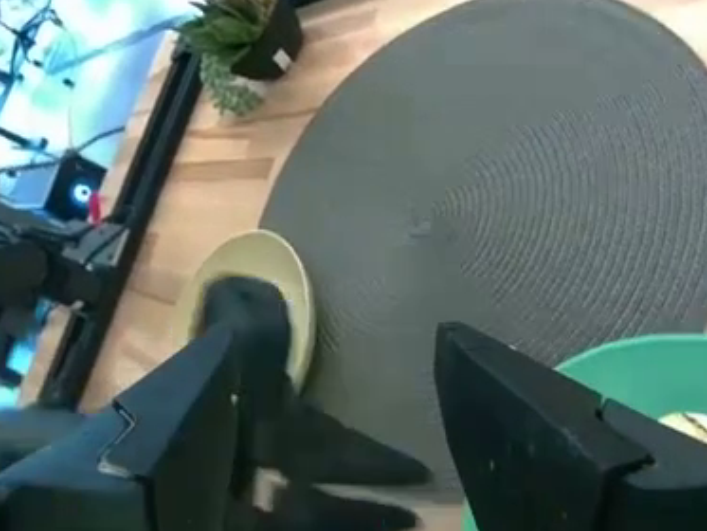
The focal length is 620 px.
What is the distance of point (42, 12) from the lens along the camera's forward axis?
3790 mm

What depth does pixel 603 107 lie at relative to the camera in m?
0.383

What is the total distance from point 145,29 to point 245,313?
3.517 meters

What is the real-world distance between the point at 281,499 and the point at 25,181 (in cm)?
233.8

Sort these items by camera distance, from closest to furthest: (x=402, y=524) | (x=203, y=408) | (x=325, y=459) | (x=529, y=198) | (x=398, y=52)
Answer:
(x=203, y=408), (x=325, y=459), (x=402, y=524), (x=529, y=198), (x=398, y=52)

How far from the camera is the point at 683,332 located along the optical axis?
31.2 centimetres

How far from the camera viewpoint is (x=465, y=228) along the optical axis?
1.371 feet

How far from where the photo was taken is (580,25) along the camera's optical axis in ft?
1.362

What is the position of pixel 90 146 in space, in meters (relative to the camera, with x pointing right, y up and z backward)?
(-1.425, 0.640, -3.183)

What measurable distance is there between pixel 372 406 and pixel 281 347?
19.7cm

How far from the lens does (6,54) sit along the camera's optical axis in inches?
144.20

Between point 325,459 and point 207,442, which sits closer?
point 207,442

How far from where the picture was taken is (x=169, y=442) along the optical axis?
63 millimetres

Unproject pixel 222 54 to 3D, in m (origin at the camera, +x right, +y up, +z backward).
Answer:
(-0.129, 0.208, -0.591)

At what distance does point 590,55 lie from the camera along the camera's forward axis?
40.3cm

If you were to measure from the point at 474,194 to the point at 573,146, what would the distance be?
68 mm

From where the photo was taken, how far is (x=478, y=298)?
0.393m

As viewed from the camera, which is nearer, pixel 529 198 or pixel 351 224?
pixel 529 198

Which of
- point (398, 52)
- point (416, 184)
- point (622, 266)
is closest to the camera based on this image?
point (622, 266)

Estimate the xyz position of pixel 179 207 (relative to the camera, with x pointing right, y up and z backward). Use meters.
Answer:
(-0.198, 0.065, -0.679)

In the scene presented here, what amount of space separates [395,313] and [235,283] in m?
0.190

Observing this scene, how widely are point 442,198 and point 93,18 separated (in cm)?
429.8

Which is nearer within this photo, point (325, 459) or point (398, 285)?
point (325, 459)
